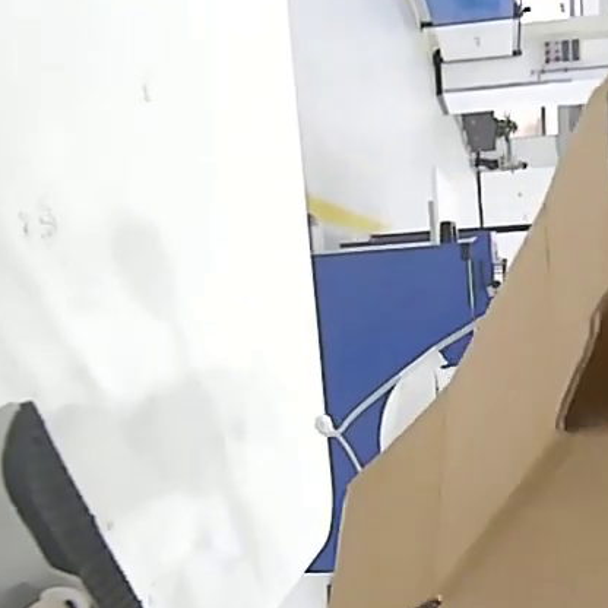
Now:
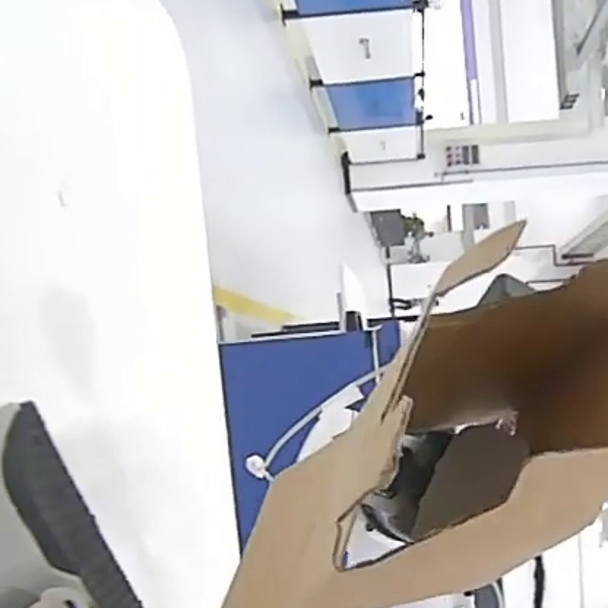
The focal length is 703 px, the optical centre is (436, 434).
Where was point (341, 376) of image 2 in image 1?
[436, 292]
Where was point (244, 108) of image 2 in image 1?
[332, 3]
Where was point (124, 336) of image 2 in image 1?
[209, 250]
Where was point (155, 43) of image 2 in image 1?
out of view
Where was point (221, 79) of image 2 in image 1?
out of view
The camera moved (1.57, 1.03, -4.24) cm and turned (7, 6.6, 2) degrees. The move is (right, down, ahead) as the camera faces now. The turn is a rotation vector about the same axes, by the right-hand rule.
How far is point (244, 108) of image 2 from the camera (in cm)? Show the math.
In image 1: (332, 3)
Lens distortion: too large to triangulate
Depth ≈ 366.5 cm
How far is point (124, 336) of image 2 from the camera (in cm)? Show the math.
In image 1: (209, 250)
Lens distortion: small
Corrected for the turn = (209, 250) rotated by (-7, -6.6, -2) degrees = (117, 343)
Parallax in x = 117 − 124 = -7 px, too small to triangulate
Depth ≈ 50.9 cm
